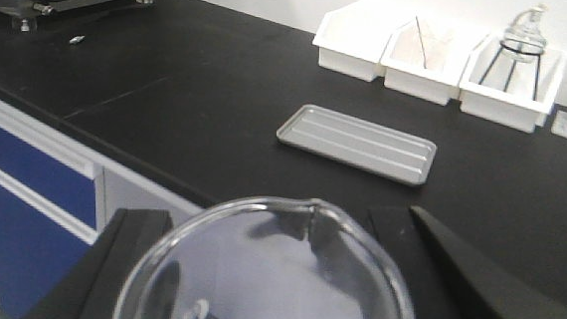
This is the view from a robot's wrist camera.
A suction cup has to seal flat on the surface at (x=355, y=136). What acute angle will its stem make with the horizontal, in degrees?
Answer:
89
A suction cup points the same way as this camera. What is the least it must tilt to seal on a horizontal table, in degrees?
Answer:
58
